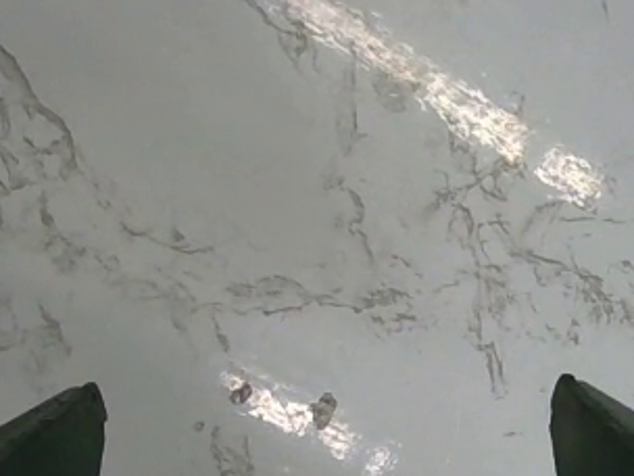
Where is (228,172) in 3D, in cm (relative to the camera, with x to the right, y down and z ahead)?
(-2.3, -1.7, 22.0)

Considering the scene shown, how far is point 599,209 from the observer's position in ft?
0.814

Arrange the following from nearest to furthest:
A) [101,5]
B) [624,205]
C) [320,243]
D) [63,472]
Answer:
1. [63,472]
2. [101,5]
3. [320,243]
4. [624,205]

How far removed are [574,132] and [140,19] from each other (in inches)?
4.99

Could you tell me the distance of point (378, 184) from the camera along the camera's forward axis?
0.230 m

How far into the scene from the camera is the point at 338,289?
0.231 metres

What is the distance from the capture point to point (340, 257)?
0.755 feet

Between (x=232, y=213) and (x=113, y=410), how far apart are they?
62 millimetres

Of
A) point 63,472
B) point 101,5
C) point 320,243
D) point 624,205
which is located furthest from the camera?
point 624,205

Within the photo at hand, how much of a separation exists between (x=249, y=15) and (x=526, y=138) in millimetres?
86

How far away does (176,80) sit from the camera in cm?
21.3

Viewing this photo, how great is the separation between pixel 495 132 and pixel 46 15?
0.405 feet

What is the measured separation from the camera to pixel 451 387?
0.800 feet

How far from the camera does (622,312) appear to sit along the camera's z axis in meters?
0.255

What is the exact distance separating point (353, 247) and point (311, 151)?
0.029 m

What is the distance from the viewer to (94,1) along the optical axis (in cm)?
20.6

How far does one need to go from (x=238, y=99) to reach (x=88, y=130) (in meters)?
0.039

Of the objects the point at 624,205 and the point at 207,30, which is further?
the point at 624,205

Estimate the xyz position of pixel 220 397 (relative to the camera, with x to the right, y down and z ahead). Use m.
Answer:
(-0.027, 0.045, 0.227)

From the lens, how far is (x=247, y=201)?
22.2cm

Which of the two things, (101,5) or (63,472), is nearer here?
(63,472)

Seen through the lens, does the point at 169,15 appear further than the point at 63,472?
Yes

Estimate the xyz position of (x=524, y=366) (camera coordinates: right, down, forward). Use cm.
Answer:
(6.4, 4.0, 24.9)
